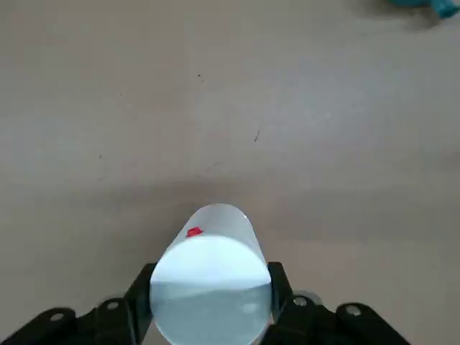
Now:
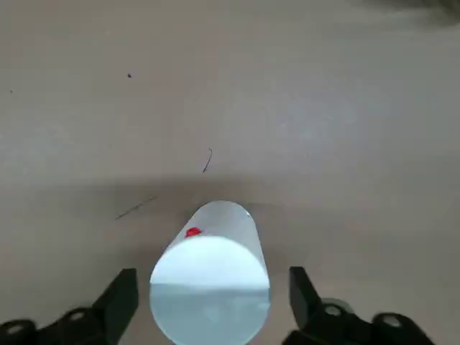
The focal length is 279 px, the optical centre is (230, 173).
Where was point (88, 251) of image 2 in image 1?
[172, 202]
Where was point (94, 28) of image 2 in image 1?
[172, 41]
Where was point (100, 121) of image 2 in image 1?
[178, 107]
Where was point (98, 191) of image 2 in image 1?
[178, 158]
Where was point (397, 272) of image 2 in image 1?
[394, 207]
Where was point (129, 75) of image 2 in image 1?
[199, 74]
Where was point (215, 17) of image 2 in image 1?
[259, 30]
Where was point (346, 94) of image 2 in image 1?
[354, 81]
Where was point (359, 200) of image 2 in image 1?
[366, 157]
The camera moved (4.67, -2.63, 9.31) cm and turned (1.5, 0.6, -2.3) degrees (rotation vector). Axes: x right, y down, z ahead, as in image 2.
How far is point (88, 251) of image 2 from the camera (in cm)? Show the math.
Match in image 1: (172, 202)
Lens distortion: small
Corrected for the turn = (172, 202) rotated by (-1.5, -0.6, 2.3) degrees = (167, 207)
Shift in x = 167 - 88 = 79 px
Pixels from centre = 167 - 230 = -63 px
Depth = (focal length * move right - pixels from centre * move ahead) / shift = (279 * 4.67 - (-63) * 9.31) / 79 = (1302.93 - (-586.53)) / 79 = 1889.46 / 79 = 23.9 cm
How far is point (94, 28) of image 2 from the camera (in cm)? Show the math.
Match in image 1: (172, 41)
Lens distortion: small
Corrected for the turn = (172, 41) rotated by (-1.5, -0.6, 2.3) degrees = (175, 47)
Shift in x = 175 - 94 = 81 px
Pixels from centre = 175 - 230 = -55 px
Depth = (focal length * move right - pixels from centre * move ahead) / shift = (279 * 4.67 - (-55) * 9.31) / 81 = (1302.93 - (-512.05)) / 81 = 1814.98 / 81 = 22.4 cm
